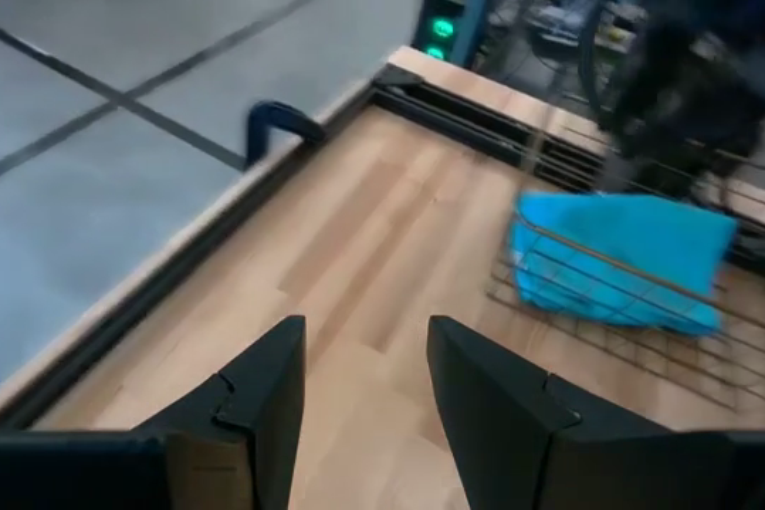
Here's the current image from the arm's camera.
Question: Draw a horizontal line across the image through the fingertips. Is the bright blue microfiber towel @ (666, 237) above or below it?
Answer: above

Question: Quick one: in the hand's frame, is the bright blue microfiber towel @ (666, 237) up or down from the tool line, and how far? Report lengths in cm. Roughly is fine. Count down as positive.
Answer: 7

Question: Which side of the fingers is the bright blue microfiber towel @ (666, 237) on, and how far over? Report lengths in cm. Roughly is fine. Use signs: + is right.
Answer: 30

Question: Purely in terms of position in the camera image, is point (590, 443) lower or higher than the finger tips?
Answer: lower

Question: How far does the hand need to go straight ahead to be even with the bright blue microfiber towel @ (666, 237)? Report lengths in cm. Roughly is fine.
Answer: 31

